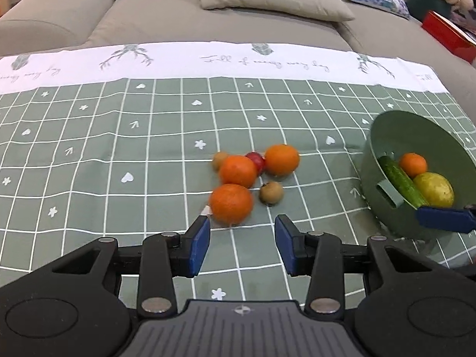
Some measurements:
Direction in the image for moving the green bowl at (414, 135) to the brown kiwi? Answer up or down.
Down.
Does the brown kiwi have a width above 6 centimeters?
Nope.
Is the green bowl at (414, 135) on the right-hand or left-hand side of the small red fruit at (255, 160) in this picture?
Right.
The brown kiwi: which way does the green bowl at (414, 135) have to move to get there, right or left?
Left.
